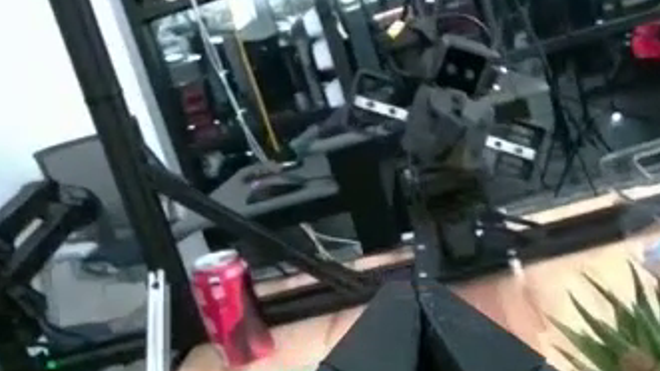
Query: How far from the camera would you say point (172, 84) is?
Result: approximately 3.956 m
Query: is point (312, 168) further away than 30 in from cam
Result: yes
